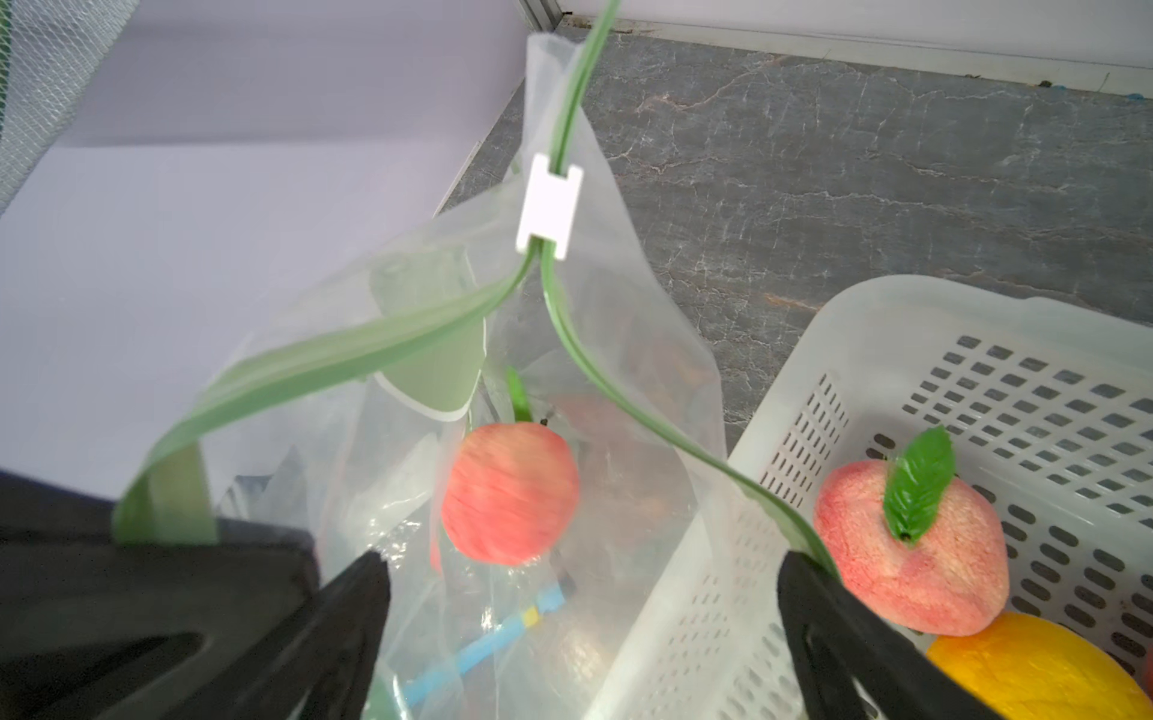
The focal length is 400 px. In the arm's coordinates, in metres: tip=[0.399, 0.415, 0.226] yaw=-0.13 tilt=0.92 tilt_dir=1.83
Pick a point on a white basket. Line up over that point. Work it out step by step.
White basket: at (919, 353)
Spot straight below the gripper: (683, 551)
Offset right in the picture ≈ 0.110 m
Offset up in the picture ≈ 0.082 m
Picture right, in the arm's axes = (cos(yaw), sin(yaw)) = (cos(-0.13), sin(-0.13)) = (0.992, -0.130)
Picture up, in the arm's axes = (-sin(yaw), cos(yaw)) = (0.130, 0.992)
Move = offset right × picture right + offset up × picture up = 0.110 × (0.992, -0.130) + 0.082 × (0.130, 0.992) = (0.120, 0.067) m
Target = tip + move = (0.399, 0.415) + (0.120, 0.067) = (0.519, 0.482) m
Length of the move = √(0.120² + 0.067²) = 0.137 m
Lined up before moving (within 0.02 m)? 0.137 ≥ 0.02, so no
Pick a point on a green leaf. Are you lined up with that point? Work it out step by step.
Green leaf: at (922, 471)
Spot straight below the gripper: (683, 551)
Offset right in the picture ≈ 0.100 m
Offset up in the picture ≈ 0.032 m
Picture right, in the arm's axes = (cos(yaw), sin(yaw)) = (cos(-0.13), sin(-0.13)) = (0.992, -0.130)
Picture up, in the arm's axes = (-sin(yaw), cos(yaw)) = (0.130, 0.992)
Move = offset right × picture right + offset up × picture up = 0.100 × (0.992, -0.130) + 0.032 × (0.130, 0.992) = (0.103, 0.019) m
Target = tip + move = (0.399, 0.415) + (0.103, 0.019) = (0.502, 0.434) m
Length of the move = √(0.103² + 0.019²) = 0.105 m
Lined up (within 0.02 m)? 0.105 ≥ 0.02, so no
